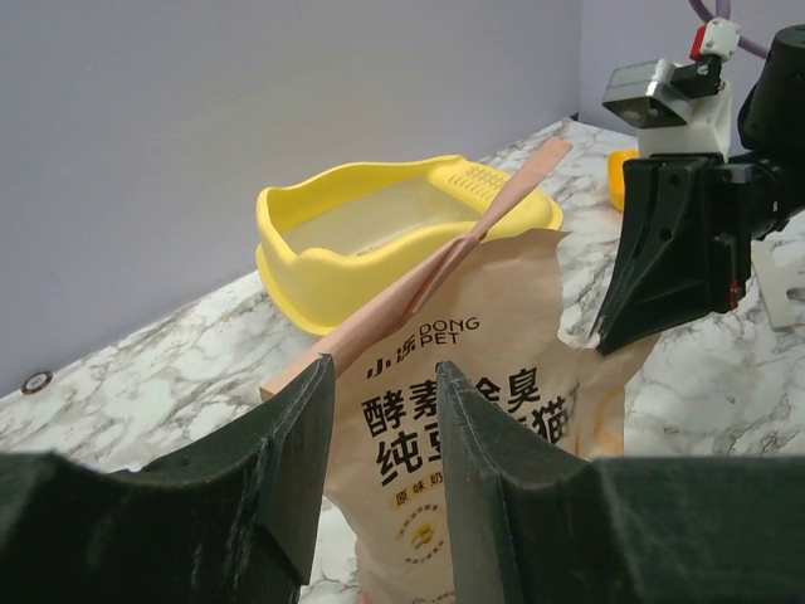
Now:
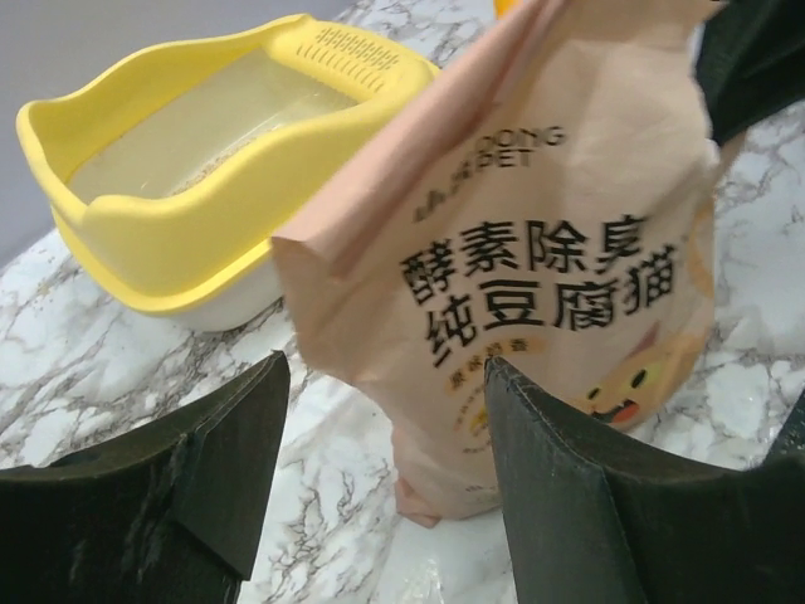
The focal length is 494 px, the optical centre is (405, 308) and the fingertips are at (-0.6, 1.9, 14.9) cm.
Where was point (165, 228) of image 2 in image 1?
[344, 276]
